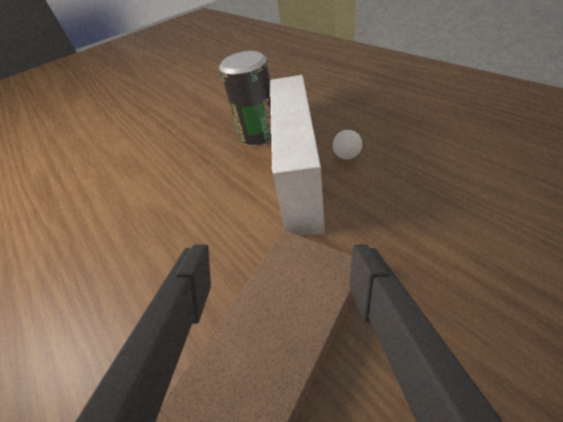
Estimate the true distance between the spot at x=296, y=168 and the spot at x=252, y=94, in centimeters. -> 19.3
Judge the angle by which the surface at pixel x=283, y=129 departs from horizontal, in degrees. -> 0
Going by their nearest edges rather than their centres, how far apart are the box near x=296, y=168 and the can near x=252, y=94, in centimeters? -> 0.9
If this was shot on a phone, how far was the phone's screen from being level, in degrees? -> 44
